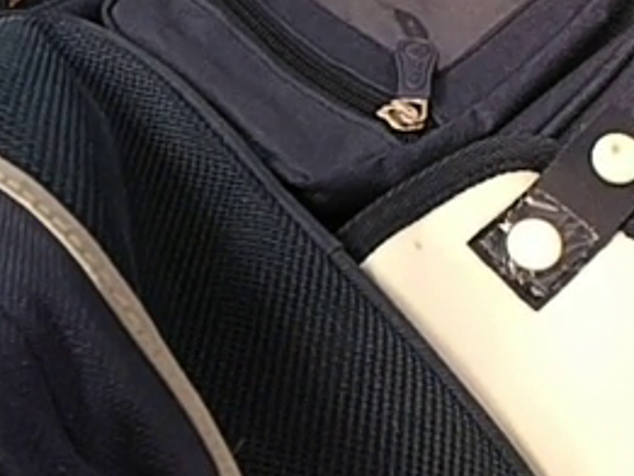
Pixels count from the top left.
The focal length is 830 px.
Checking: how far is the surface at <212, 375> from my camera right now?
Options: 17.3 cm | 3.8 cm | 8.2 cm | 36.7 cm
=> 17.3 cm
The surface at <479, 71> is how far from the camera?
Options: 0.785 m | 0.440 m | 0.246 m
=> 0.246 m
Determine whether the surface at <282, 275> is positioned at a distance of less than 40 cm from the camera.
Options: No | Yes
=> Yes
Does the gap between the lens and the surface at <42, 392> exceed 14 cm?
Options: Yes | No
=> No
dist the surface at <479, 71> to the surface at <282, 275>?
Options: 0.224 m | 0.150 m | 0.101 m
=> 0.101 m
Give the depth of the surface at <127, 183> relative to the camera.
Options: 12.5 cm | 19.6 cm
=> 19.6 cm
